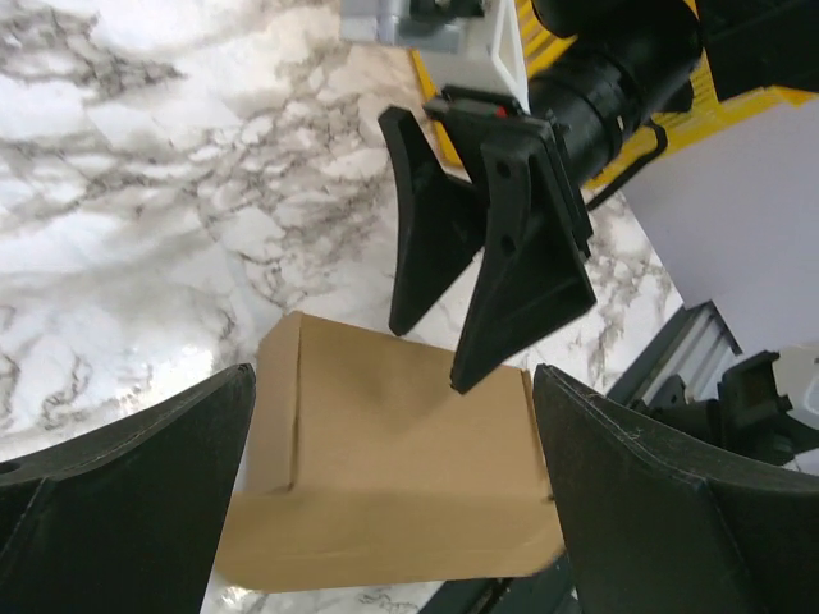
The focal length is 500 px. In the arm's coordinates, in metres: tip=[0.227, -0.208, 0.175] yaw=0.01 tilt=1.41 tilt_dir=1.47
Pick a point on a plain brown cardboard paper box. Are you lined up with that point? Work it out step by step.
Plain brown cardboard paper box: at (388, 479)
Going straight down, the gripper lands at: (221, 466)
Error right in the picture ~ 0.066 m
Error up in the picture ~ -0.008 m
Picture right, in the arm's axes = (cos(yaw), sin(yaw)) = (cos(0.01), sin(0.01)) = (1.000, 0.010)
Picture up, in the arm's axes = (-sin(yaw), cos(yaw)) = (-0.010, 1.000)
Move = error right * picture right + error up * picture up = 0.066 * (1.000, 0.010) + (-0.008) * (-0.010, 1.000) = (0.066, -0.007) m
New position = tip + move = (0.227, -0.208) + (0.066, -0.007) = (0.293, -0.215) m
Length of the move = sqrt(0.066**2 + (-0.007)**2) = 0.066 m
Lined up (within 0.02 m)? 0.066 >= 0.02, so no
